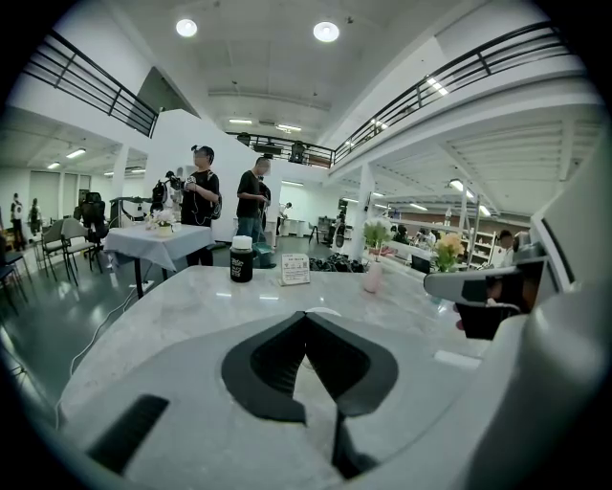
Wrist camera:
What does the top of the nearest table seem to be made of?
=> White marble or similar stone
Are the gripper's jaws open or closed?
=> The gripper is closed, with its tips touching.
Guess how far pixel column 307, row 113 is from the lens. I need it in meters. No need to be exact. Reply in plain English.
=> 4.7m, roughly.
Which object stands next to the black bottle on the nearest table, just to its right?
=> A small white sign card stands just to the right of the black bottle.
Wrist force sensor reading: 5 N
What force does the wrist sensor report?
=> 5 N
